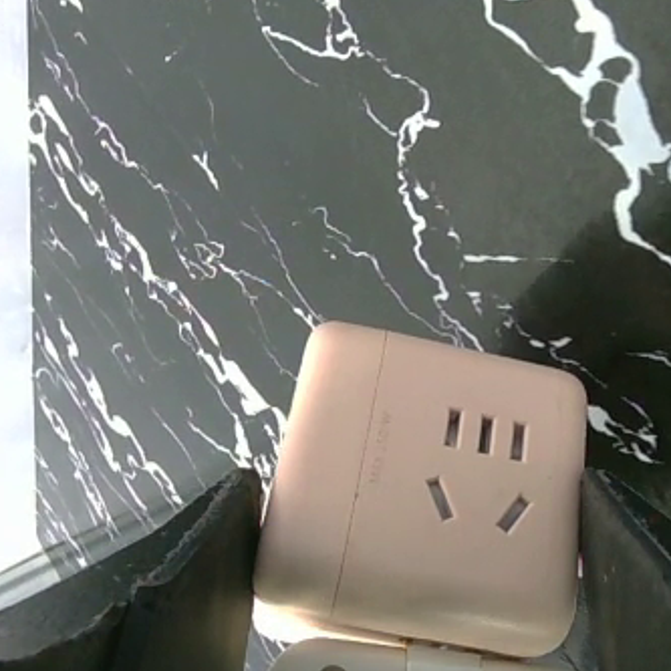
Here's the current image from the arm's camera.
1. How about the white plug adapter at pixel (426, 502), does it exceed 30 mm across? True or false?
true
